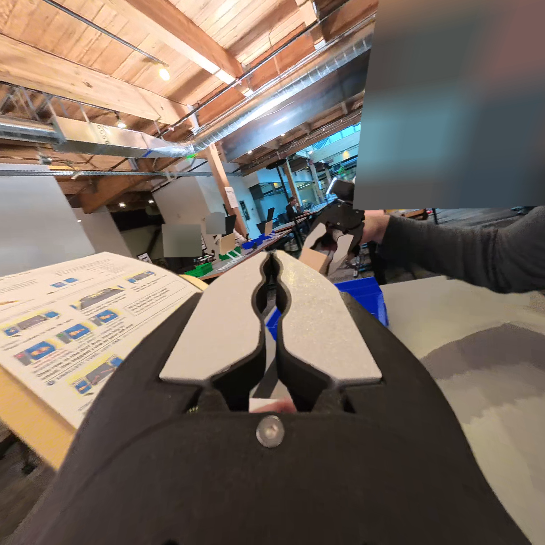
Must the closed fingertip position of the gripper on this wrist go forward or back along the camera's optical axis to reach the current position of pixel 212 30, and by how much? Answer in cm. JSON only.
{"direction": "forward", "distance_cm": 274.7}

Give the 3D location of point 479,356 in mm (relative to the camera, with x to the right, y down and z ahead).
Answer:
(383, 156, 423)

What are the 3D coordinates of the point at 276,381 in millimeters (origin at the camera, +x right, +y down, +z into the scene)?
(11, 261, 549)

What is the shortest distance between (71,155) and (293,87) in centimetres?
384.9

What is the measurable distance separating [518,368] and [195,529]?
55.2cm

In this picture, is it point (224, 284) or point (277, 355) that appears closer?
point (277, 355)

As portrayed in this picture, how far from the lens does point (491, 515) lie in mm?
41

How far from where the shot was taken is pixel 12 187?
3349 mm

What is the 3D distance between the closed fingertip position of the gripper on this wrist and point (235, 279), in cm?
4.7

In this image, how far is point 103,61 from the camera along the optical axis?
2.76 meters

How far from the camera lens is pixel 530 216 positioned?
14.41 inches

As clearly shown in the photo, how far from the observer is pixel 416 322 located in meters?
0.57

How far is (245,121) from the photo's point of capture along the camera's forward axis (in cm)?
380.7

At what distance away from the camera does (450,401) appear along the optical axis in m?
0.37

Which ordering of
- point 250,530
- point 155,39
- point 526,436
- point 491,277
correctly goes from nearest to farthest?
1. point 250,530
2. point 526,436
3. point 491,277
4. point 155,39

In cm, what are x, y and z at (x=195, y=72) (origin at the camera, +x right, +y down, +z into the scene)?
(-117.8, -304.9, 348.2)

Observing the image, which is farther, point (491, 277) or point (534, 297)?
point (534, 297)

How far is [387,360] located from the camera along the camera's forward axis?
6.8 cm

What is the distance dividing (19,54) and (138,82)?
135.1cm

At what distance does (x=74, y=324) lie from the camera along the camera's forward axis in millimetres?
336

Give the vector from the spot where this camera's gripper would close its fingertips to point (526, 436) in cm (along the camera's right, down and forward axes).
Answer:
(32.6, 22.1, 15.1)

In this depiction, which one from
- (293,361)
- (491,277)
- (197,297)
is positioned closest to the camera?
(293,361)

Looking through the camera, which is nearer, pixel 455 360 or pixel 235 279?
pixel 235 279

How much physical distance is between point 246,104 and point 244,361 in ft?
14.85

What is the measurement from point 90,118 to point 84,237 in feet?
6.31

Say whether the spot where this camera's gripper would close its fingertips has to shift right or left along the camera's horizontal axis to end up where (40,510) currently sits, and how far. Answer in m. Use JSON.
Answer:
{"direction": "left", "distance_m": 0.042}

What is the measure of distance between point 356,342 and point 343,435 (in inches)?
1.20
